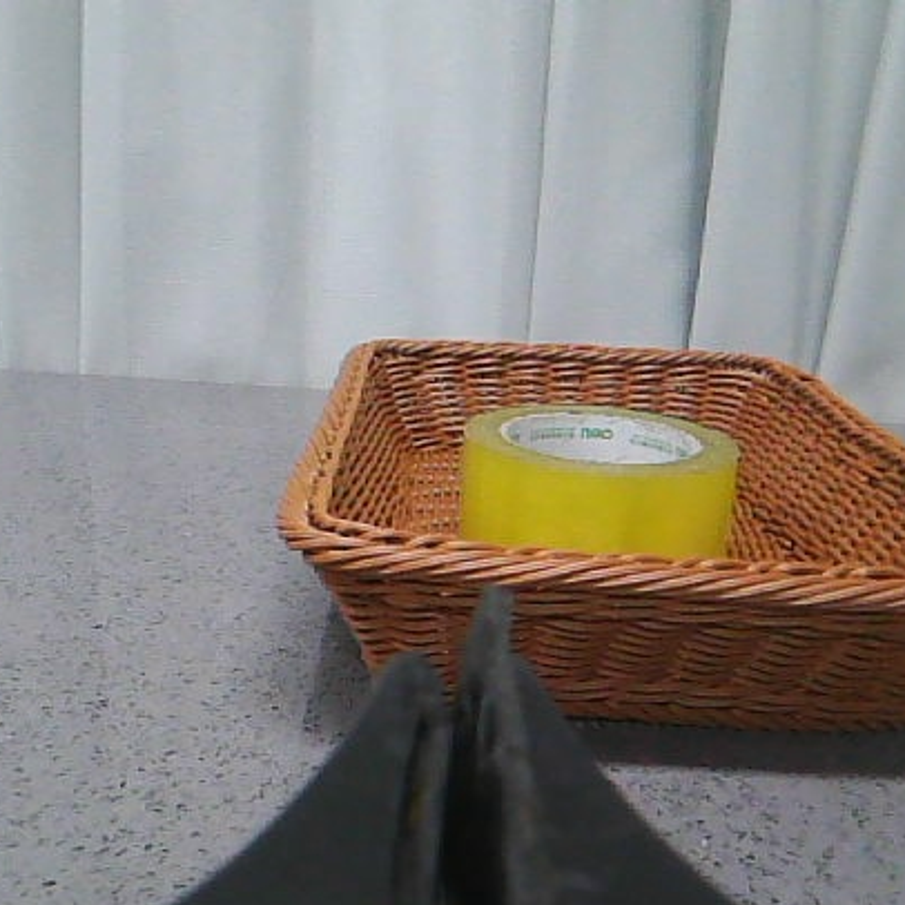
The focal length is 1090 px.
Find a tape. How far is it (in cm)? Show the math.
Location: (567, 478)
Edge pixels: (461, 471), (735, 487)
Apparent size = √((735 - 461)² + (487 - 471)²) = 274 px
Physical size ≈ 10.5 cm
Depth = focal length × physical size / apparent size = 1090 × 10.5 / 274 = 41.8 cm
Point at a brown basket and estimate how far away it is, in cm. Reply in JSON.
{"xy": [879, 578], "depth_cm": 30.4}
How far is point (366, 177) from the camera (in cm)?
74.2
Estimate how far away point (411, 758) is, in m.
0.090
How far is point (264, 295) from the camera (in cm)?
76.8
